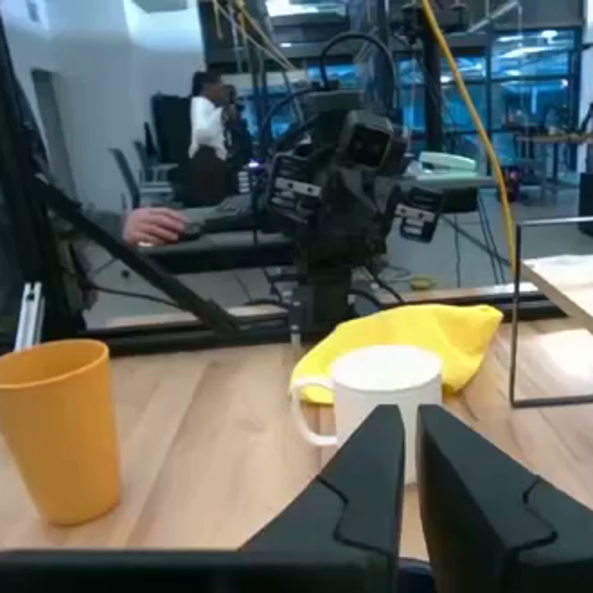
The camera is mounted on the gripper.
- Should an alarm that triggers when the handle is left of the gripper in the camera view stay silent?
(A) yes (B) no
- B
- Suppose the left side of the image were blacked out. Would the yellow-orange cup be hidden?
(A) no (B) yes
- B
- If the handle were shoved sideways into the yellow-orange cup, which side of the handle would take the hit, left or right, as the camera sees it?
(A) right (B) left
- B
